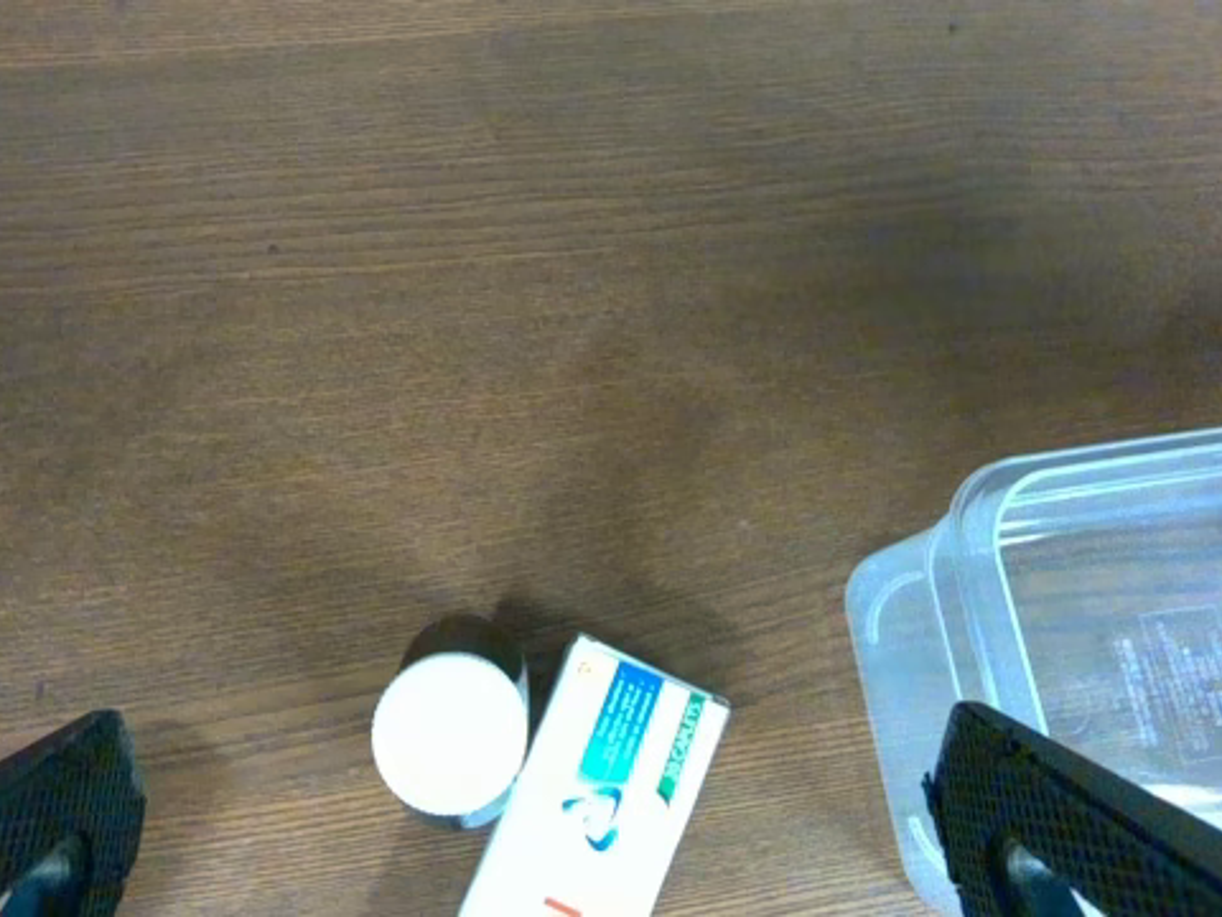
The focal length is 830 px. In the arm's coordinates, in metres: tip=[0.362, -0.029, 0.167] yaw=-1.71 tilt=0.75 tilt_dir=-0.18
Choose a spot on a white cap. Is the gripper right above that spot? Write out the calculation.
White cap: pixel (449, 717)
Spot straight below the gripper: (525, 735)
Gap right in the image ~ -0.015 m
Gap up in the image ~ 0.004 m
Image right, in the arm's axes = (cos(yaw), sin(yaw)) = (cos(-1.71), sin(-1.71)) = (-0.139, -0.990)
Image up, in the arm's axes = (-sin(yaw), cos(yaw)) = (0.990, -0.139)
Move = gap right * image right + gap up * image up = -0.015 * (-0.139, -0.990) + 0.004 * (0.990, -0.139) = (0.006, 0.014) m
New position = tip + move = (0.362, -0.029) + (0.006, 0.014) = (0.368, -0.015) m
Length of the move = sqrt(0.006**2 + 0.014**2) = 0.015 m
Lined up (within 0.02 m)? 0.015 < 0.02, so yes
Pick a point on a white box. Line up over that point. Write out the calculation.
White box: pixel (607, 788)
Spot straight below the gripper: (525, 735)
Gap right in the image ~ 0.025 m
Gap up in the image ~ -0.016 m
Image right, in the arm's axes = (cos(yaw), sin(yaw)) = (cos(-1.71), sin(-1.71)) = (-0.139, -0.990)
Image up, in the arm's axes = (-sin(yaw), cos(yaw)) = (0.990, -0.139)
Move = gap right * image right + gap up * image up = 0.025 * (-0.139, -0.990) + (-0.016) * (0.990, -0.139) = (-0.019, -0.023) m
New position = tip + move = (0.362, -0.029) + (-0.019, -0.023) = (0.343, -0.052) m
Length of the move = sqrt((-0.019)**2 + (-0.023)**2) = 0.030 m
Lined up already (within 0.02 m)? 0.030 >= 0.02, so no
